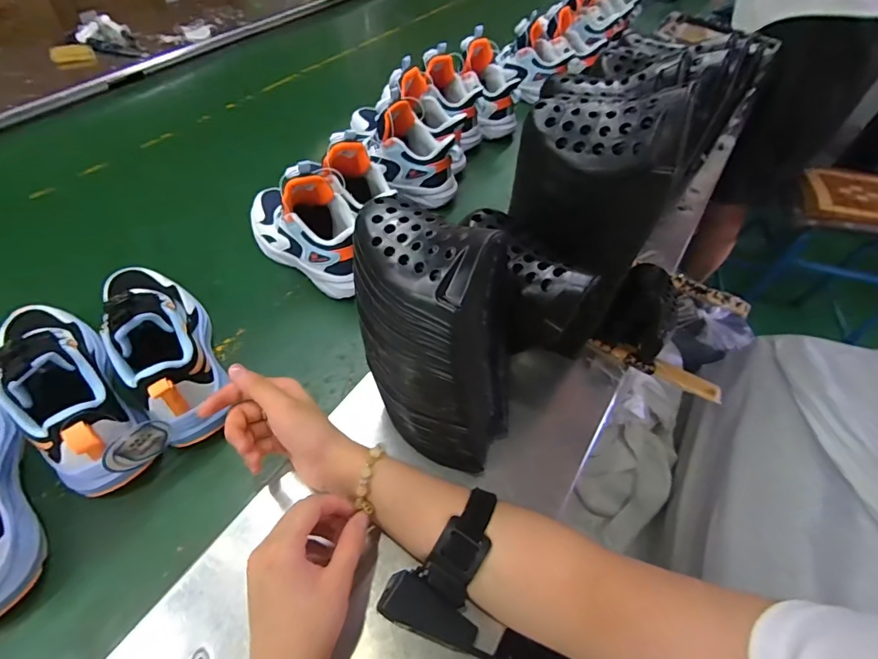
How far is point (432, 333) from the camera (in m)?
0.316
